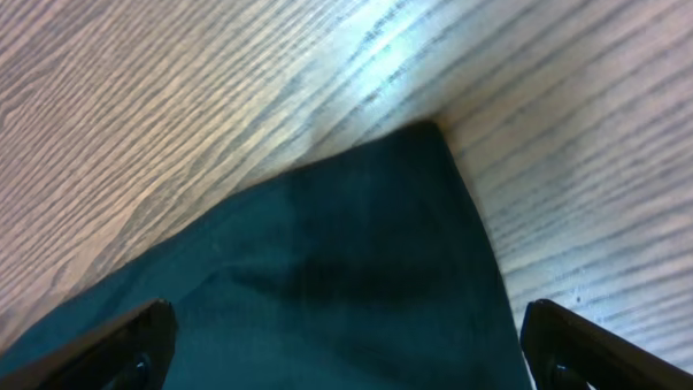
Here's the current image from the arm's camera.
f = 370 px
Left/right offset of the black fabric at <330, 282> with respect to the end effector?
9 mm left
Along the gripper's pointing direction, would the black fabric at <330, 282> lie beyond a 200 mm advance? Answer yes or no.
No
